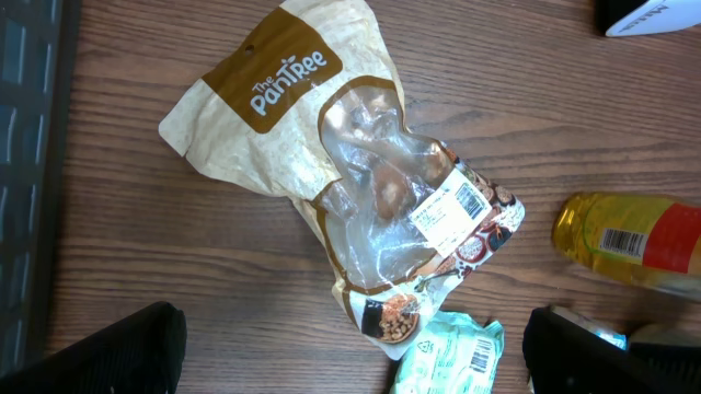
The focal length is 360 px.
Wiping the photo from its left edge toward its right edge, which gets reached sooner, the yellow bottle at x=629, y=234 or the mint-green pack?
the mint-green pack
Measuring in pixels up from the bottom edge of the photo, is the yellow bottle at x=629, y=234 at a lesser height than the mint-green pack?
no
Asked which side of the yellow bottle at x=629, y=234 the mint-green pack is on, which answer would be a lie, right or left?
right
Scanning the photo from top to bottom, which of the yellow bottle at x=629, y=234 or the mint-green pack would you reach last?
the mint-green pack
